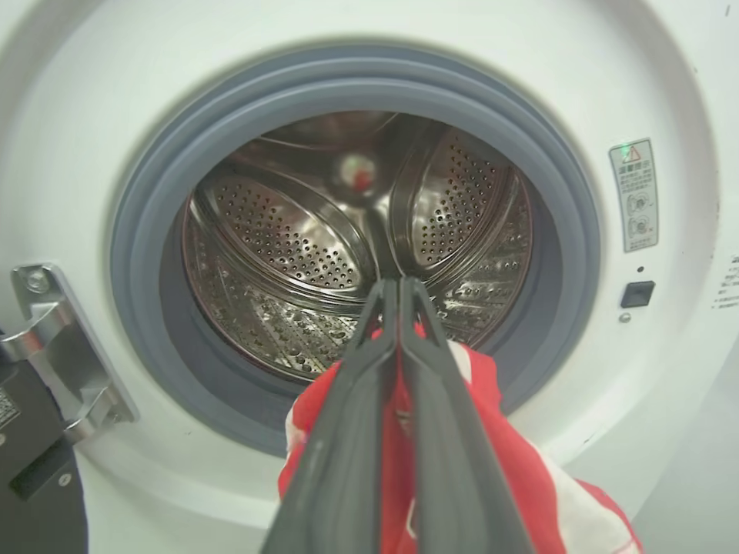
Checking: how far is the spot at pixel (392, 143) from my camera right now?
60cm.
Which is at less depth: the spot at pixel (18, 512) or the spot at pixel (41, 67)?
The spot at pixel (41, 67).
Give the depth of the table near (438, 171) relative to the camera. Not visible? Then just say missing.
missing
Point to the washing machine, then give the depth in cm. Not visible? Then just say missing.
(686, 92), 19cm
